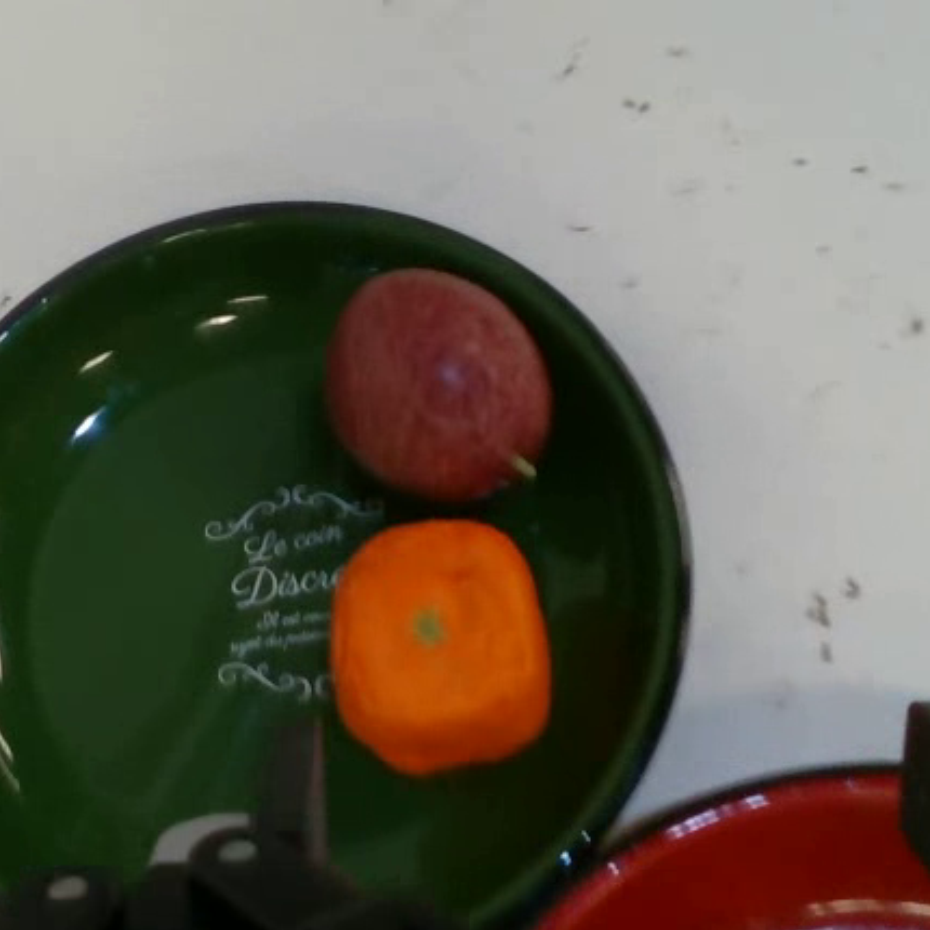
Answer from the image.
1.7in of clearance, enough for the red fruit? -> Nope
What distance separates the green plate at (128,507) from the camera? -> 15.6in
